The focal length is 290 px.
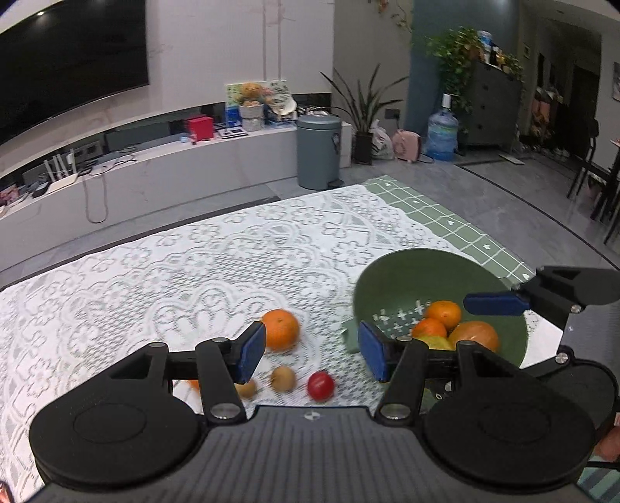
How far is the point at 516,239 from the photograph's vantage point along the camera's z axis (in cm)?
128.2

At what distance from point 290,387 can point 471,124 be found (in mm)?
2806

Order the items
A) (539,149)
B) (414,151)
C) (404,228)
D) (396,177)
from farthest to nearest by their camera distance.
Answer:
(539,149)
(414,151)
(396,177)
(404,228)

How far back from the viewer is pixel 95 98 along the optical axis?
102.7 centimetres

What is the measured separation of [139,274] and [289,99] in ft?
5.234

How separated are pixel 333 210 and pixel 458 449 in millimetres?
553

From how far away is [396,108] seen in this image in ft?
7.029

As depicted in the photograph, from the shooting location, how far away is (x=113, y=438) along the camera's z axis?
0.042 m

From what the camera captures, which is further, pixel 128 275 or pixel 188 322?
pixel 128 275

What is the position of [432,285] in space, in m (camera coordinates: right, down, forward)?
(0.158, 0.035, 0.355)

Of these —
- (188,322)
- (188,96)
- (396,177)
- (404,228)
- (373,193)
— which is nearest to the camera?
(188,322)

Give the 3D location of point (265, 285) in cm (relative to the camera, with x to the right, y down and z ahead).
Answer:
(-6.5, 3.8, 40.6)

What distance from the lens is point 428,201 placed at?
0.639 metres

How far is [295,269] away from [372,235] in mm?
162

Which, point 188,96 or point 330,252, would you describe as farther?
point 188,96

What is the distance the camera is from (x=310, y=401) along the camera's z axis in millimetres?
269

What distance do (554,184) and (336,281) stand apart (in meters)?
3.094

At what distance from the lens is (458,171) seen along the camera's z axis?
2004 mm

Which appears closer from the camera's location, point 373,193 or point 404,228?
point 404,228

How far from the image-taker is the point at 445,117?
2.002m

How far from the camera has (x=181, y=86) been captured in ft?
4.340

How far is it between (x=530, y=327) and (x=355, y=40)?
2094mm

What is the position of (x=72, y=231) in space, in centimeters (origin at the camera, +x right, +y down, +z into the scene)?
(-131.5, -14.7, 118.5)
